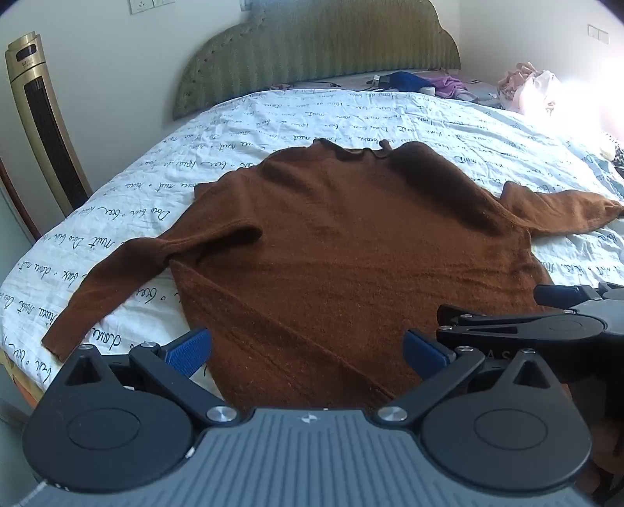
For the surface at (87,194) and the surface at (364,295), which is farther from the camera?
=> The surface at (87,194).
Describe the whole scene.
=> A brown long-sleeved garment is spread out on a bed with a white sheet covered in dark cursive writing. Behind it are a padded headboard and a few bundled fabrics, with a tall gold and black appliance standing at the left. Black gripper parts with blue pads fill the bottom of the view.
For this image, determine the depth of the green headboard at (312,43).
=> 105 cm.
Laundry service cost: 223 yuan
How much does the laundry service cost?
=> 223 yuan
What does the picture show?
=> A robot gripper in front of a bed with a brown long-sleeved garment laid out on it.
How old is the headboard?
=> I can't tell its age from the photo.
Looking at this photo, is the surface at (529,367) farther from the camera than the bed at (273,117)? Write 1 for yes and 0 for no.
=> 0
What depth would a depth sensor at the camera report for the surface at (244,85)?
=> 101 cm.
